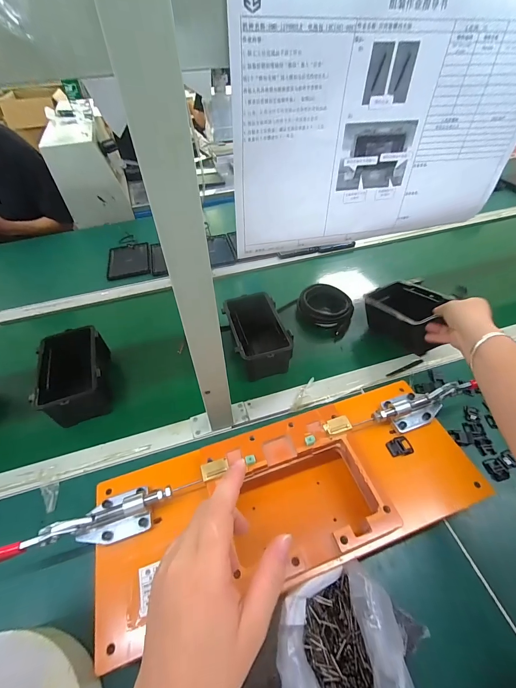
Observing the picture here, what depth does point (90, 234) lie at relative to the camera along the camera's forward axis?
107.2 centimetres

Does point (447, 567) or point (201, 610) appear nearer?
point (201, 610)

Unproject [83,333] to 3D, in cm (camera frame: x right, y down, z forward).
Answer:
(-33.7, -2.0, 57.8)

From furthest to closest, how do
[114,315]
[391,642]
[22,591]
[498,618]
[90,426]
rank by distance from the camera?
[114,315], [90,426], [22,591], [498,618], [391,642]

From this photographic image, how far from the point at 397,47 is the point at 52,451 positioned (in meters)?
0.711

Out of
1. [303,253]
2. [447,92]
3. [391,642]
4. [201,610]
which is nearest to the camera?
[201,610]

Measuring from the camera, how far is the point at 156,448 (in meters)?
0.499

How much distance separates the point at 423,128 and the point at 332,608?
1.671 ft

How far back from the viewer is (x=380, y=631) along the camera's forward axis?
0.302m

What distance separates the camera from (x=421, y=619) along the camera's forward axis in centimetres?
36.0

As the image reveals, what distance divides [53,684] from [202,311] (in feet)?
1.267

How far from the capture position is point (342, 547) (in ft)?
1.040

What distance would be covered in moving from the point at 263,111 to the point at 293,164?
2.03 inches

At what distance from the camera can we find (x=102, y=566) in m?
0.328

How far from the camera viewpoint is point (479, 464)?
0.472 m

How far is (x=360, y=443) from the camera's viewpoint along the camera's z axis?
1.362 ft

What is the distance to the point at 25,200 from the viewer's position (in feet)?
3.867

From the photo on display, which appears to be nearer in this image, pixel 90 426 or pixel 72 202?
pixel 90 426

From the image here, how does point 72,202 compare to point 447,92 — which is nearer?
point 447,92

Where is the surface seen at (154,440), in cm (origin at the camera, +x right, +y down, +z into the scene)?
(-17.5, 16.4, 50.7)

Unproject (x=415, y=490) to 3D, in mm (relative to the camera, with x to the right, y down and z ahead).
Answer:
(195, 181, 370)

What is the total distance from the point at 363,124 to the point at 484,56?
0.107m

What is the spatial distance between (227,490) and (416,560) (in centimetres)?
34.2
